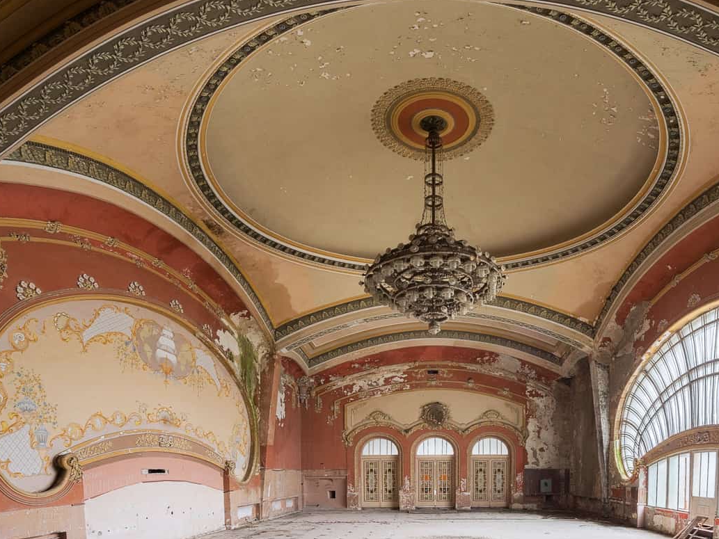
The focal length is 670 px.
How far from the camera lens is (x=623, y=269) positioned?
11081mm

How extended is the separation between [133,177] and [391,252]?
3516 millimetres

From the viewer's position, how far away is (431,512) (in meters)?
15.4

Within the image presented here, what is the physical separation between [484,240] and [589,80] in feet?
14.9

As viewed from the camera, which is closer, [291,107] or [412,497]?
[291,107]

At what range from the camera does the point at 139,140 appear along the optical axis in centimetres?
799

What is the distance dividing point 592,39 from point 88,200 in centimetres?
605

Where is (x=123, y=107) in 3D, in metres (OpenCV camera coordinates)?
(-2.45, -1.71, 7.35)

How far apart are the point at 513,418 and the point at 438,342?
2746 mm

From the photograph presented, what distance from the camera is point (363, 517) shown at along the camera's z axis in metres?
14.1

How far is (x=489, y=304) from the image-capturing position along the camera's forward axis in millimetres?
12501

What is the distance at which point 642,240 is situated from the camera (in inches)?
406

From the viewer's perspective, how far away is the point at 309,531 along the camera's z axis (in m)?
11.4

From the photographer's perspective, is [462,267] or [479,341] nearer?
[462,267]

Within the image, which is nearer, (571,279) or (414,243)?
(414,243)

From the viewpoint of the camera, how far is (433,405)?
54.7 feet

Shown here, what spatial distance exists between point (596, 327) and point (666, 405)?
2.06 meters

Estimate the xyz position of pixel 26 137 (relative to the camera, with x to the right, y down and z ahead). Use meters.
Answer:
(-2.84, -1.14, 6.11)

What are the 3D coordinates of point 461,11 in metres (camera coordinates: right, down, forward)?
(0.98, -2.46, 6.27)

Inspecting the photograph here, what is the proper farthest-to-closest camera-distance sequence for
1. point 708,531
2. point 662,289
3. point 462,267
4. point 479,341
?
point 479,341, point 662,289, point 708,531, point 462,267

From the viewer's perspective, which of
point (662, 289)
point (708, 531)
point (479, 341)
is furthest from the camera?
point (479, 341)

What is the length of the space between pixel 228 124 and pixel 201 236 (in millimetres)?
2629

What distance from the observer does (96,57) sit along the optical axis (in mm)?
5340
